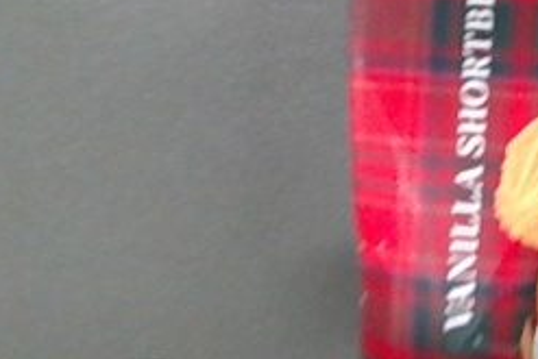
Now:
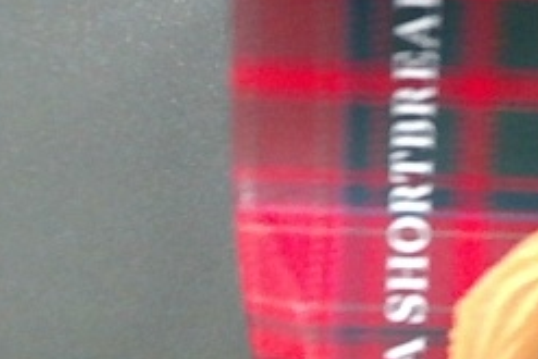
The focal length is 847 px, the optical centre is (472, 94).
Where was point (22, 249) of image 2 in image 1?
[139, 164]
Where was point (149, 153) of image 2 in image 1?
[246, 82]
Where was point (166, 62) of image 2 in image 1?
[261, 4]
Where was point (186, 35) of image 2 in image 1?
out of view
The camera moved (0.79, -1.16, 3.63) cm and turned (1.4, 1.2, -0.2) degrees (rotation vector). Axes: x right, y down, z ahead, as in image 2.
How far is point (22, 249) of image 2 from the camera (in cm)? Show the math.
Match in image 1: (139, 164)
Lens distortion: small
Without the rotation = (139, 164) rotated by (-1.4, -1.2, 0.2) degrees = (117, 184)
Disparity in x = 117 - 22 = 95 px
Pixels from centre = 117 - 472 = -355 px
Depth = (focal length * move right - pixels from centre * move ahead) / disparity = (847 * 0.79 - (-355) * 3.63) / 95 = (669.13 - (-1288.65)) / 95 = 1957.78 / 95 = 20.6 cm
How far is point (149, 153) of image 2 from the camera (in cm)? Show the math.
Match in image 1: (246, 82)
Lens distortion: small
Without the rotation = (246, 82) rotated by (-1.4, -1.2, 0.2) degrees = (227, 102)
Disparity in x = 227 - 149 = 78 px
Pixels from centre = 227 - 472 = -245 px
Depth = (focal length * move right - pixels from centre * move ahead) / disparity = (847 * 0.79 - (-245) * 3.63) / 78 = (669.13 - (-889.35)) / 78 = 1558.48 / 78 = 20.0 cm
